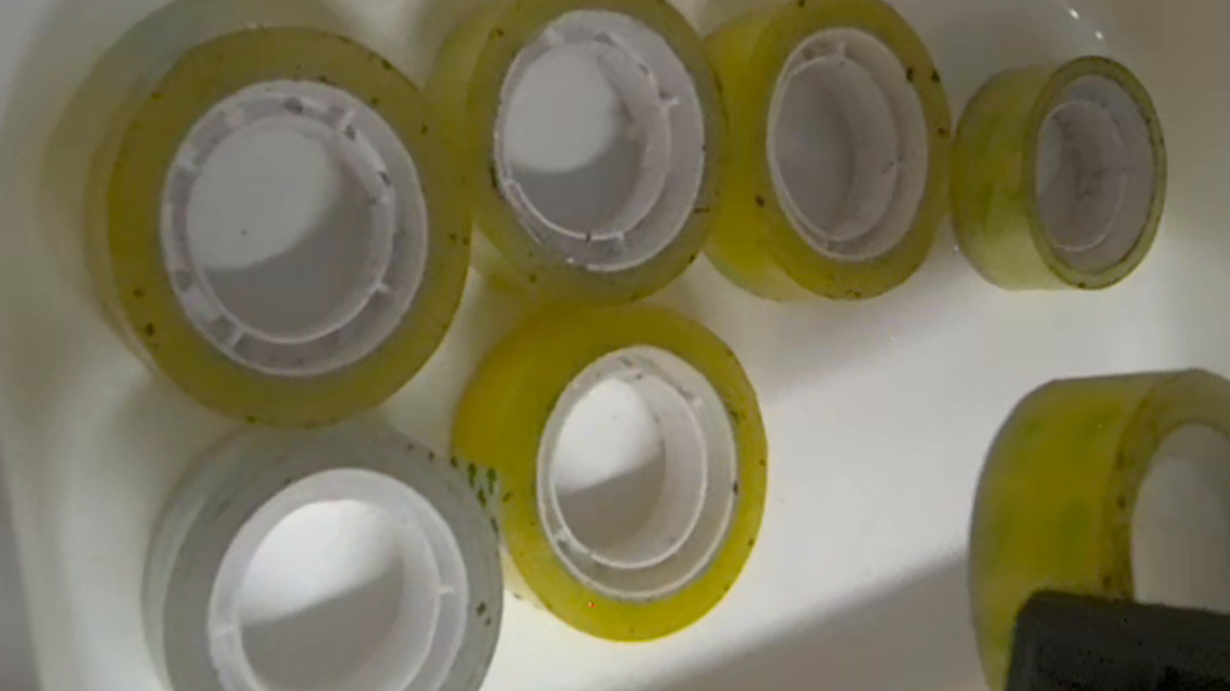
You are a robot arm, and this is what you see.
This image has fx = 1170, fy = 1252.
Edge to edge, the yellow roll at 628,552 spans 44 mm.
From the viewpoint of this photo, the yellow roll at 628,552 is 180 mm away.
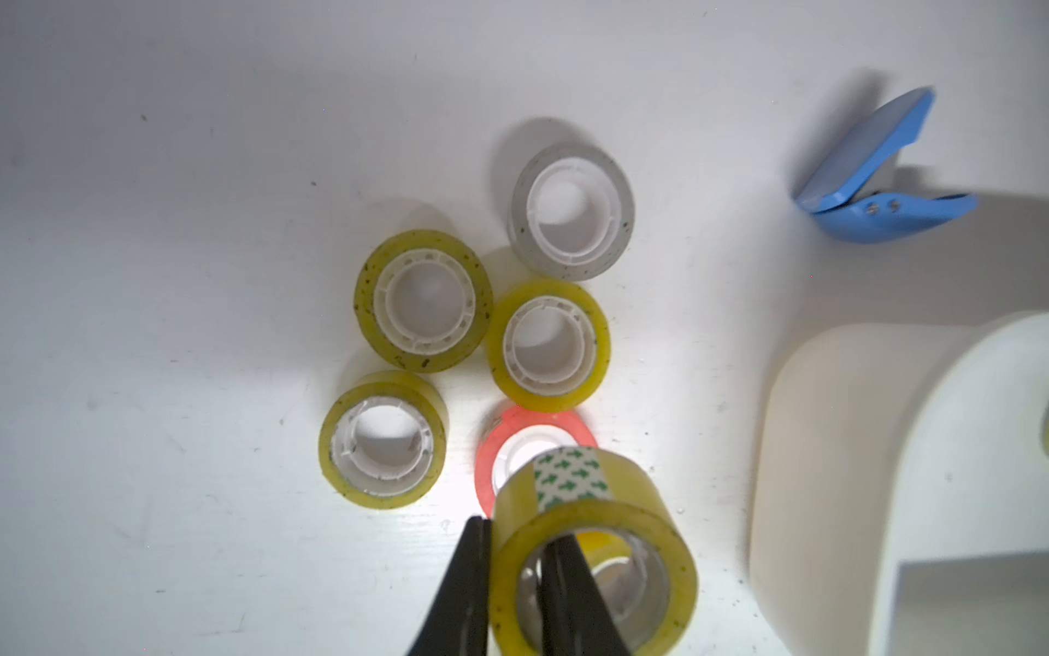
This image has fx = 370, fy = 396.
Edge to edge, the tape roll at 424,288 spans 47 mm.
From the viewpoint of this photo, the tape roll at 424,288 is 147 mm away.
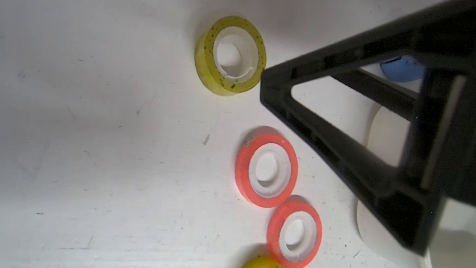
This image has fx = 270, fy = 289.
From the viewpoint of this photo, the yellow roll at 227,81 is 178 mm away.
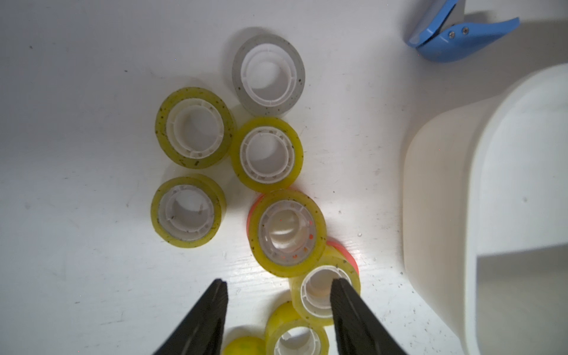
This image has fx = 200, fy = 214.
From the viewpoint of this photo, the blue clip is 130 mm away.
